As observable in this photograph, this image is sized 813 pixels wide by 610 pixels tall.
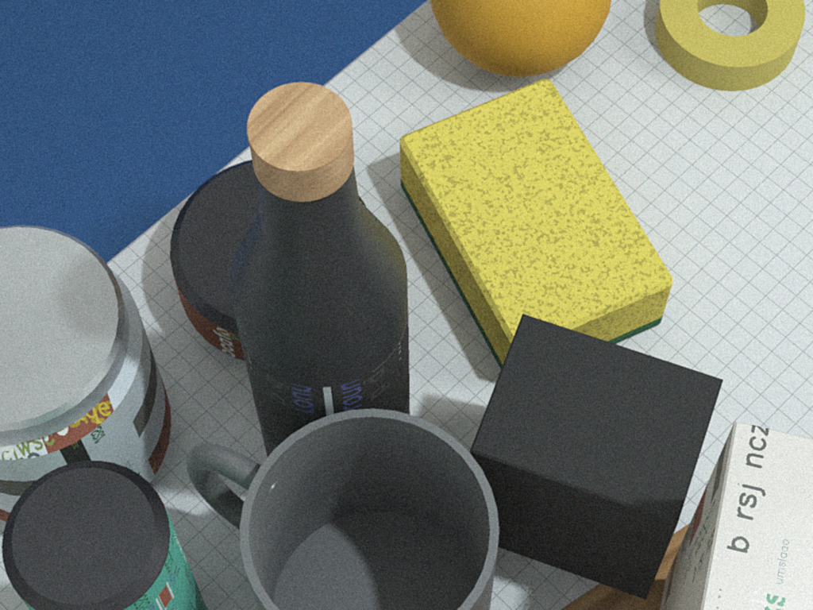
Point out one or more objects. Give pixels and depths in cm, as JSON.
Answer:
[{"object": "bottle", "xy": [316, 273], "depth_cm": 51.3}]

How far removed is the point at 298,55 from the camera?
164.6 centimetres

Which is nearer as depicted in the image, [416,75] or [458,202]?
[458,202]

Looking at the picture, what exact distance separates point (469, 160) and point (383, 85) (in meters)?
0.08

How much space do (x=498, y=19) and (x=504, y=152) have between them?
0.189ft

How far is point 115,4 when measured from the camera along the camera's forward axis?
167.7cm

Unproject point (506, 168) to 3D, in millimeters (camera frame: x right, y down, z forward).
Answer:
(42, -57, 687)

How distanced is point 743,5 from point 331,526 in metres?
0.32

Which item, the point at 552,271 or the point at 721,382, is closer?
the point at 721,382

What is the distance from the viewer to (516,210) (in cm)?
67.8

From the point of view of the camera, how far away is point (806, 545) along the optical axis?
1.588ft

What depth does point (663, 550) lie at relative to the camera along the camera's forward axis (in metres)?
0.59

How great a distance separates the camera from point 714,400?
0.58m

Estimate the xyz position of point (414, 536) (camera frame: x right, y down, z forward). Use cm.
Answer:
(0.3, 9.1, 65.0)

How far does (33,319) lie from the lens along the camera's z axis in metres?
0.58

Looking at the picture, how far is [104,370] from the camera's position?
576mm

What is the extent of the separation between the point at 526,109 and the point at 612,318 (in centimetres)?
10.1

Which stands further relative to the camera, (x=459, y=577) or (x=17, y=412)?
(x=459, y=577)
